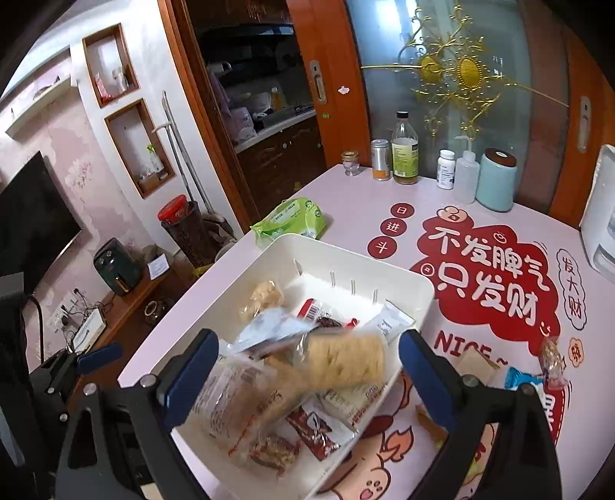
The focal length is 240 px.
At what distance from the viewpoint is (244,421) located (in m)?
0.214

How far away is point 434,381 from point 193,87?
1.280m

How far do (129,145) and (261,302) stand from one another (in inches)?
59.64

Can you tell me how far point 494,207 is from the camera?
42.5 centimetres

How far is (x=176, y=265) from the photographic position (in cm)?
125.8

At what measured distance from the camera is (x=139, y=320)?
1063 millimetres

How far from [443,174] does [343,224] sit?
0.309 m

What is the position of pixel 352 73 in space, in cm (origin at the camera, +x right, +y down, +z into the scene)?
(12.3, -53.4, 48.7)

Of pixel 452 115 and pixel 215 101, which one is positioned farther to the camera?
pixel 215 101

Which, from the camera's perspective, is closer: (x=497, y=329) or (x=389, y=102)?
(x=497, y=329)

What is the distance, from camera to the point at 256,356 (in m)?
0.275

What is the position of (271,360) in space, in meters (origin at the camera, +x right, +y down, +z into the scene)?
(-0.046, 0.120, 0.277)

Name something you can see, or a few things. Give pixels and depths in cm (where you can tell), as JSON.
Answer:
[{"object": "loose packets", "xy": [523, 379]}, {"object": "table", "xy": [346, 200], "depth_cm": 56.8}]

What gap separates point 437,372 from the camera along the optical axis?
7.4cm

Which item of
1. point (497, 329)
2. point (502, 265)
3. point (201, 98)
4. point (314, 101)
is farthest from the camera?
point (201, 98)

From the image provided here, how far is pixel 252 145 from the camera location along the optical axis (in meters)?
1.266

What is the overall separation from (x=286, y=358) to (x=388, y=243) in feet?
0.940

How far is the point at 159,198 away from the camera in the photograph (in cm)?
126.1
